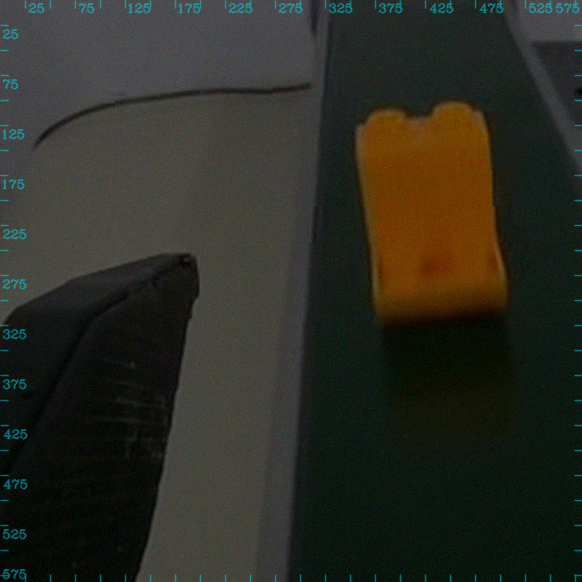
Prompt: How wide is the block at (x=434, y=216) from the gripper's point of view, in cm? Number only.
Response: 2.9

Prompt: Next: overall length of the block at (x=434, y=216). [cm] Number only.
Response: 4.6

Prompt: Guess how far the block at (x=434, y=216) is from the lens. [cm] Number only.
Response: 20.5

